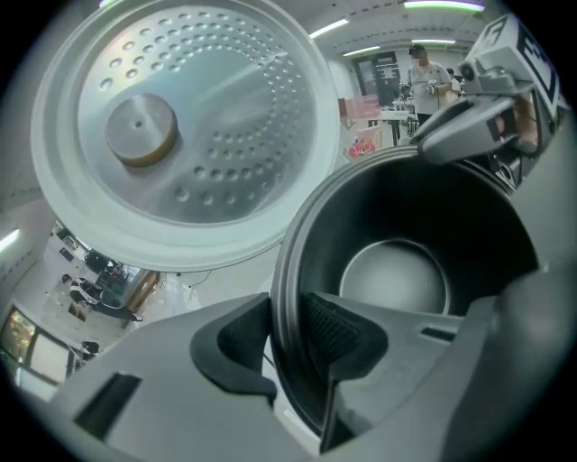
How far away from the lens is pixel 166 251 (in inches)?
2.75

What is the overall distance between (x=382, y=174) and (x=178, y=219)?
17.6 centimetres

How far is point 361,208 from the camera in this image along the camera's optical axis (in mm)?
122

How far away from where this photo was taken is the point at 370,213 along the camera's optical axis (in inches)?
4.92

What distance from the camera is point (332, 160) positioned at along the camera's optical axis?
0.149m

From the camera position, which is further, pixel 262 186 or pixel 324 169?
pixel 324 169

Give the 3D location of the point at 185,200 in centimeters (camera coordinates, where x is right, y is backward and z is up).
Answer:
(-7.3, -8.2, 2.0)

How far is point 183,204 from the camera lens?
0.268ft

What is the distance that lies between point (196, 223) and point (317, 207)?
93mm

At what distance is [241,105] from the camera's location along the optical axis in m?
0.085

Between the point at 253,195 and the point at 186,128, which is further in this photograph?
the point at 253,195

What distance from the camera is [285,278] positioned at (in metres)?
0.096

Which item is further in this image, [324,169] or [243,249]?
[324,169]

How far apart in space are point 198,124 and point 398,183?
183 millimetres

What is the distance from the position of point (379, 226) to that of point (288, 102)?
6.42 inches

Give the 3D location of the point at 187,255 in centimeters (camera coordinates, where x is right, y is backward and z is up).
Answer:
(-6.8, -7.9, -1.9)

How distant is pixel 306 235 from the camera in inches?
3.98

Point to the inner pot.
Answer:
(396, 272)
